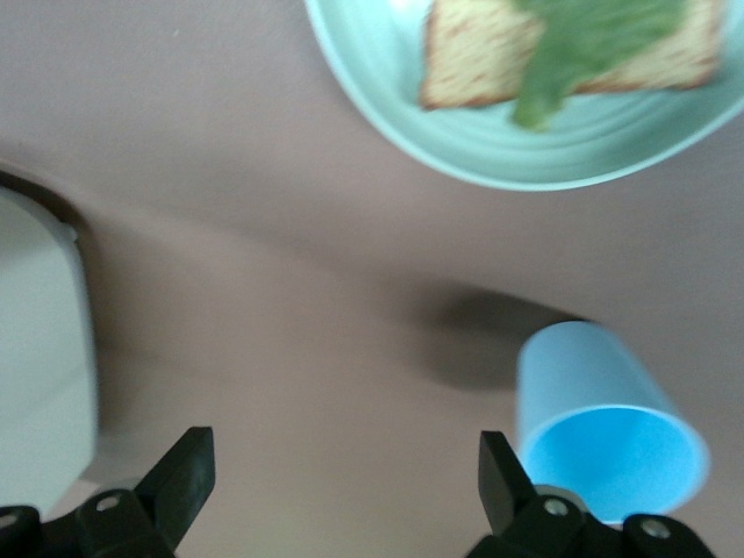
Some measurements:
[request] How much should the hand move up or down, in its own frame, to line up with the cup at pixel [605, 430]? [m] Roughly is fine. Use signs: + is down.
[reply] 0.03
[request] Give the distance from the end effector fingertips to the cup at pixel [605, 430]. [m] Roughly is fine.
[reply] 0.17
